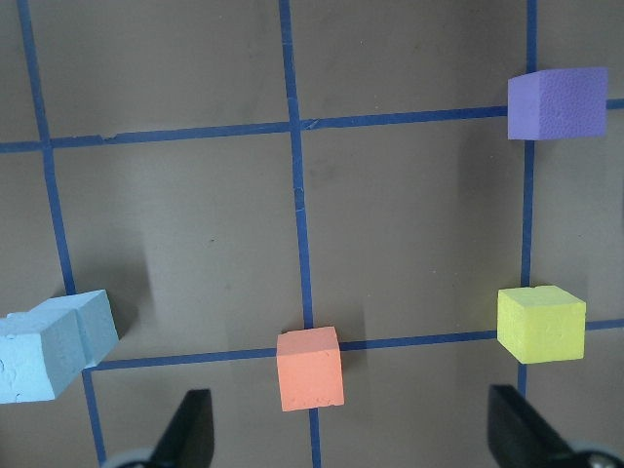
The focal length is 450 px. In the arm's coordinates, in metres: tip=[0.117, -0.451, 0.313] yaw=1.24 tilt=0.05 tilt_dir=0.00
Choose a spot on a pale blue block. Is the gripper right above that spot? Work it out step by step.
Pale blue block: pixel (98, 333)
Spot straight below the gripper: (321, 247)
Offset right in the image ≈ -0.221 m
Offset up in the image ≈ -0.074 m
Image right, in the arm's axes = (cos(yaw), sin(yaw)) = (cos(1.24), sin(1.24)) = (0.325, 0.946)
Image up, in the arm's axes = (-sin(yaw), cos(yaw)) = (-0.946, 0.325)
Move = offset right × image right + offset up × image up = -0.221 × (0.325, 0.946) + (-0.074) × (-0.946, 0.325) = (-0.002, -0.233) m
New position = tip + move = (0.117, -0.451) + (-0.002, -0.233) = (0.115, -0.684) m
Distance to move = √((-0.002)² + (-0.233)²) = 0.233 m
Lined up (within 0.02 m)? 0.233 ≥ 0.02, so no
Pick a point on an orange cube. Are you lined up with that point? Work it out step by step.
Orange cube: pixel (308, 353)
Spot straight below the gripper: (321, 247)
Offset right in the image ≈ -0.017 m
Offset up in the image ≈ -0.093 m
Image right, in the arm's axes = (cos(yaw), sin(yaw)) = (cos(1.24), sin(1.24)) = (0.325, 0.946)
Image up, in the arm's axes = (-sin(yaw), cos(yaw)) = (-0.946, 0.325)
Move = offset right × image right + offset up × image up = -0.017 × (0.325, 0.946) + (-0.093) × (-0.946, 0.325) = (0.082, -0.046) m
New position = tip + move = (0.117, -0.451) + (0.082, -0.046) = (0.199, -0.497) m
Distance to move = √(0.082² + (-0.046)²) = 0.094 m
Lined up (within 0.02 m)? 0.094 ≥ 0.02, so no
